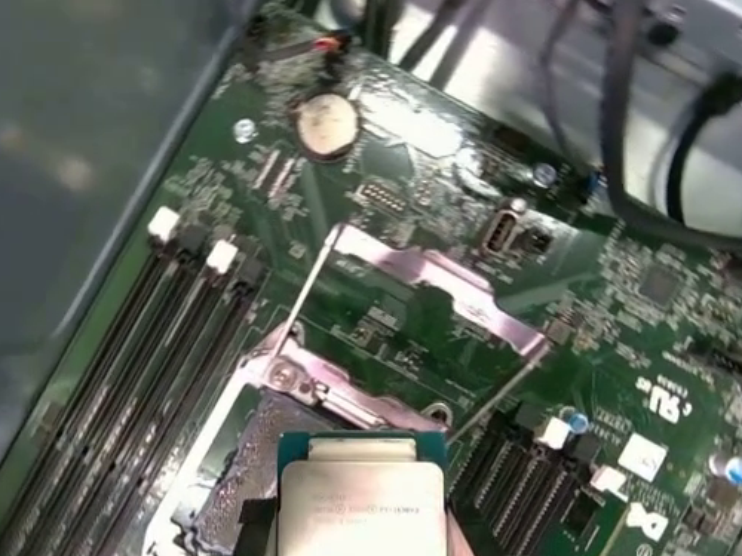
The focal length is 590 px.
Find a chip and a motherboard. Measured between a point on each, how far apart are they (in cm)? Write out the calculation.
Chip: at (659, 286), depth ≈ 19.5 cm
Motherboard: at (355, 255), depth ≈ 19.6 cm
Gap in the image plane ≈ 10.2 cm
Depth gap = 19.6 − 19.5 = 0.1 cm
Distance = √(gap in the image plane² + depth gap²) = √(10.2² + 0.1²) = 10.2 cm
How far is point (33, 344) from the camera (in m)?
0.176
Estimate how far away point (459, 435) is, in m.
0.194
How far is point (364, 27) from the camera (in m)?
0.208
